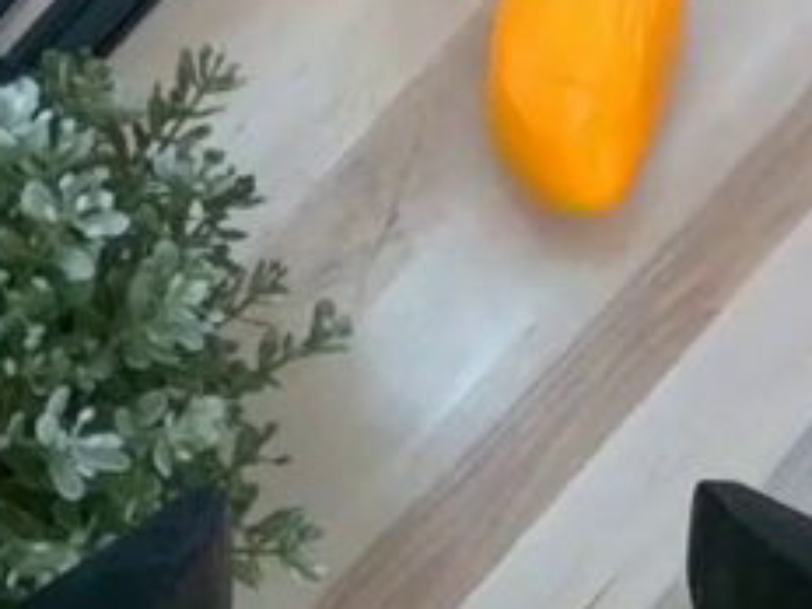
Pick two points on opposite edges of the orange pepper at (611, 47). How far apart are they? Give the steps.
Actual size ≈ 5.7 cm
Edge pixels: (495, 35), (679, 55)
Apparent size = sqrt((679 - 495)^2 + (55 - 35)^2) = 185 px
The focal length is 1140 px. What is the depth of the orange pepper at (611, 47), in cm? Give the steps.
Distance from the camera = focal length * actual size / apparent size = 1140 * 5.7 / 185 = 35.1 cm
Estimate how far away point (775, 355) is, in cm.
36.3
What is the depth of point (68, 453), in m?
0.207
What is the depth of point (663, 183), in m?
0.379
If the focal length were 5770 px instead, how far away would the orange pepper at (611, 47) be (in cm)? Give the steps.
Distance from the camera = focal length * actual size / apparent size = 5770 * 5.7 / 185 = 177.8 cm
